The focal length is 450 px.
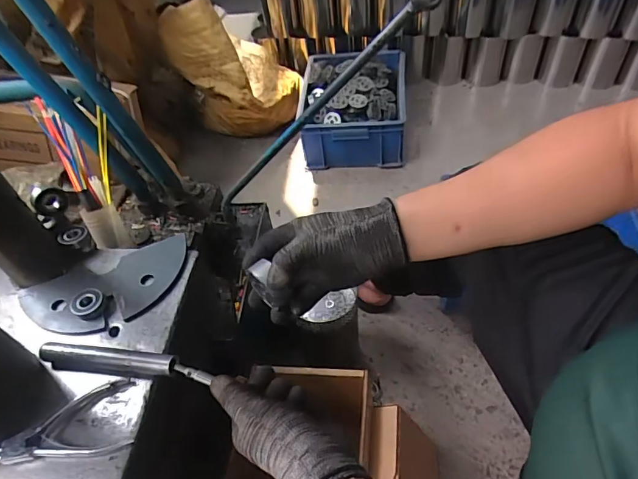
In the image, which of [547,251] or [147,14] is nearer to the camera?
[547,251]

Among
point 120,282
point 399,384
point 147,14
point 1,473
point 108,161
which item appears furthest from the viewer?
point 147,14

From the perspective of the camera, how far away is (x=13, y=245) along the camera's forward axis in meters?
0.50

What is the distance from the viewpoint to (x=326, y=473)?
12.21 inches

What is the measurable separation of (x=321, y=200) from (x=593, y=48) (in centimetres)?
105.5

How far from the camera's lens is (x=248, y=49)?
5.120 feet

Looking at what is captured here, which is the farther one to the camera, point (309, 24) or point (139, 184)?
point (309, 24)

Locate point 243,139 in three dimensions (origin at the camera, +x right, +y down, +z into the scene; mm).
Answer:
(-245, -315, 1532)

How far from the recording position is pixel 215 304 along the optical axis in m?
0.60

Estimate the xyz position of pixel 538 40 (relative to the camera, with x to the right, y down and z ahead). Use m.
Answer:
(0.719, -0.638, 1.528)

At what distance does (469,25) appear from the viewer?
5.158ft

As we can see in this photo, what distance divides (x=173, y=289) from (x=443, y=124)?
1.26 meters

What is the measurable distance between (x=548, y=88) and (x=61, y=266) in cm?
166.4

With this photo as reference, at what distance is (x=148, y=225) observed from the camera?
72.0 centimetres

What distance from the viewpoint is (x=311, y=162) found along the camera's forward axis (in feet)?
4.47

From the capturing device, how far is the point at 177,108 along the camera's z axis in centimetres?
149.5

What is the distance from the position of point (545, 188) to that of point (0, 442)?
541 mm

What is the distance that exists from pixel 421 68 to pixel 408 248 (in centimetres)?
142.9

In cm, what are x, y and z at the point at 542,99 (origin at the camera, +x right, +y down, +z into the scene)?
(80.4, -49.4, 165.4)

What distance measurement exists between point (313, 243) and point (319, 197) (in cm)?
89.1

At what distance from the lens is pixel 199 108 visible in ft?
5.21

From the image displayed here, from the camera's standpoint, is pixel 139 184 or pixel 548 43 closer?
pixel 139 184

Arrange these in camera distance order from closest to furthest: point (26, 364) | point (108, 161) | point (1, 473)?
point (1, 473) → point (26, 364) → point (108, 161)
